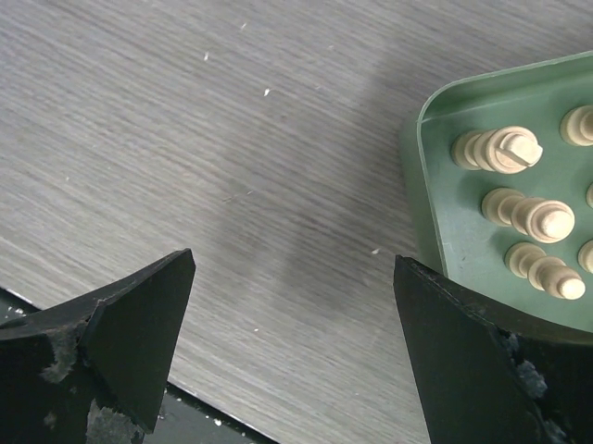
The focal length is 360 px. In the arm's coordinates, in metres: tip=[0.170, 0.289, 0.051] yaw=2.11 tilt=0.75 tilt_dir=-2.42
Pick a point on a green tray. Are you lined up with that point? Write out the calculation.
Green tray: at (461, 245)
Spot straight below the gripper: (304, 246)
Gap right in the picture ~ 0.076 m
Gap up in the picture ~ 0.004 m
Picture right, in the arm's axes = (cos(yaw), sin(yaw)) = (cos(2.11), sin(2.11)) = (-0.513, 0.858)
Picture up, in the arm's axes = (-sin(yaw), cos(yaw)) = (-0.858, -0.513)
Move = gap right * picture right + gap up * picture up = 0.076 * (-0.513, 0.858) + 0.004 * (-0.858, -0.513) = (-0.042, 0.063) m
Target = tip + move = (0.170, 0.289) + (-0.042, 0.063) = (0.128, 0.352) m
Length of the move = sqrt((-0.042)**2 + 0.063**2) = 0.076 m
Lined up (within 0.02 m)? 0.076 >= 0.02, so no
